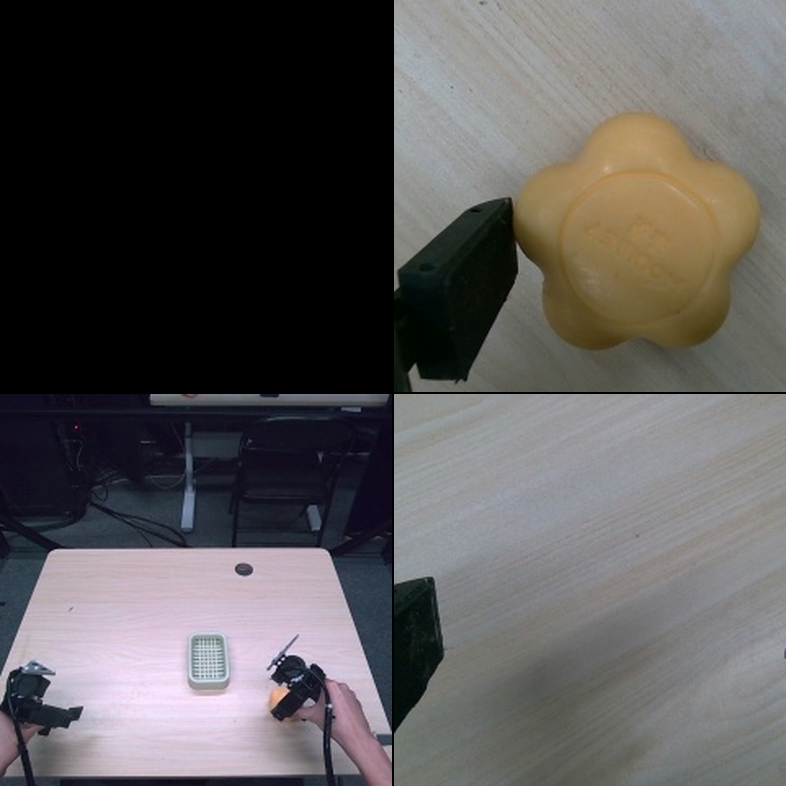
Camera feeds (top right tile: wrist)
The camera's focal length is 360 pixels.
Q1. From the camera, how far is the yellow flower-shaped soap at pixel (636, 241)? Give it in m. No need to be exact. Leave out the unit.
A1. 0.07

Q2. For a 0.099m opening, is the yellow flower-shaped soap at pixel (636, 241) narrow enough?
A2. Yes.

